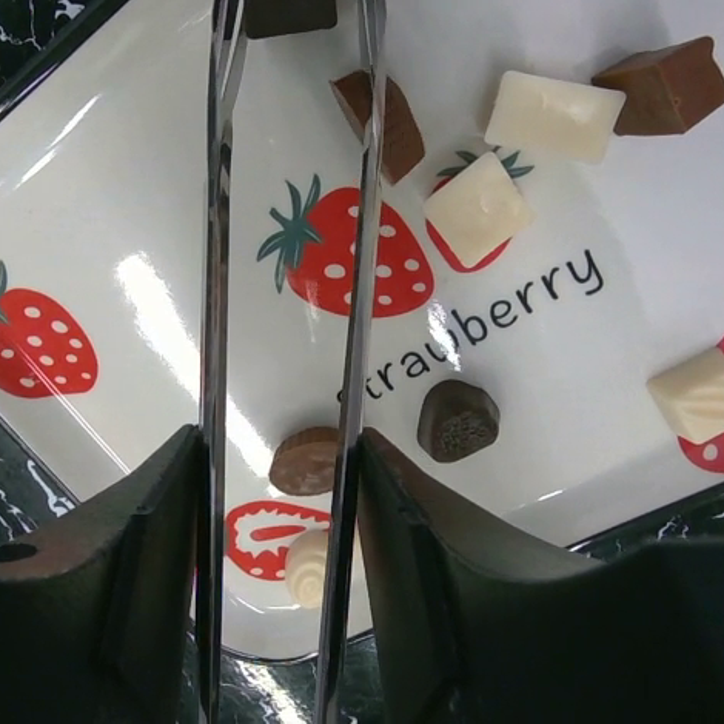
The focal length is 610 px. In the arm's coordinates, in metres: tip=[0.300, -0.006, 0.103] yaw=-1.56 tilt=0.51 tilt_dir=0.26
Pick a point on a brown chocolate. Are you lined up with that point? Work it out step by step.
Brown chocolate: at (673, 85)
Where the gripper would land: (311, 324)
Error right in the image ~ 0.098 m
Error up in the image ~ 0.082 m
Image right, in the arm's axes = (cos(yaw), sin(yaw)) = (cos(-1.56), sin(-1.56)) = (0.011, -1.000)
Image up, in the arm's axes = (-sin(yaw), cos(yaw)) = (1.000, 0.011)
Move = error right * image right + error up * image up = 0.098 * (0.011, -1.000) + 0.082 * (1.000, 0.011) = (0.083, -0.097) m
Target = tip + move = (0.300, -0.006) + (0.083, -0.097) = (0.383, -0.103) m
Distance to move = sqrt(0.083**2 + (-0.097)**2) = 0.128 m
Lined up (within 0.02 m)? 0.128 >= 0.02, so no
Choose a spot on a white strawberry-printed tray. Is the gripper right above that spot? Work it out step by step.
White strawberry-printed tray: at (65, 219)
Where the gripper would land: (311, 324)
Error right in the image ~ -0.093 m
Error up in the image ~ 0.040 m
Image right, in the arm's axes = (cos(yaw), sin(yaw)) = (cos(-1.56), sin(-1.56)) = (0.011, -1.000)
Image up, in the arm's axes = (-sin(yaw), cos(yaw)) = (1.000, 0.011)
Move = error right * image right + error up * image up = -0.093 * (0.011, -1.000) + 0.040 * (1.000, 0.011) = (0.039, 0.093) m
Target = tip + move = (0.300, -0.006) + (0.039, 0.093) = (0.339, 0.087) m
Distance to move = sqrt(0.039**2 + 0.093**2) = 0.101 m
Lined up (within 0.02 m)? 0.101 >= 0.02, so no
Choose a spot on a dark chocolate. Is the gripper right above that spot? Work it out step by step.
Dark chocolate: at (458, 416)
Where the gripper would land: (311, 324)
Error right in the image ~ 0.057 m
Error up in the image ~ -0.030 m
Image right, in the arm's axes = (cos(yaw), sin(yaw)) = (cos(-1.56), sin(-1.56)) = (0.011, -1.000)
Image up, in the arm's axes = (-sin(yaw), cos(yaw)) = (1.000, 0.011)
Move = error right * image right + error up * image up = 0.057 * (0.011, -1.000) + (-0.030) * (1.000, 0.011) = (-0.029, -0.057) m
Target = tip + move = (0.300, -0.006) + (-0.029, -0.057) = (0.271, -0.063) m
Distance to move = sqrt((-0.029)**2 + (-0.057)**2) = 0.064 m
Lined up (within 0.02 m)? 0.064 >= 0.02, so no
